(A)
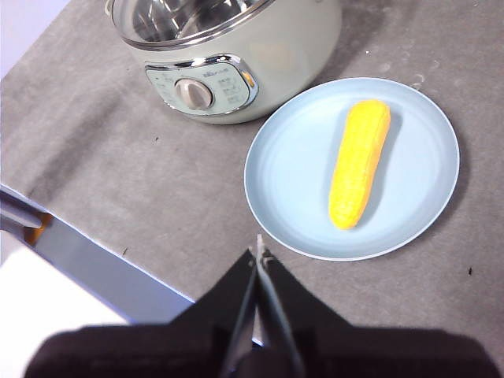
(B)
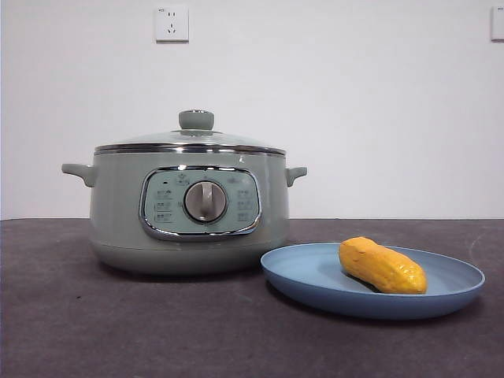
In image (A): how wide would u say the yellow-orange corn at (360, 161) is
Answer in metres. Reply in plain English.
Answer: That'd be about 0.036 m.
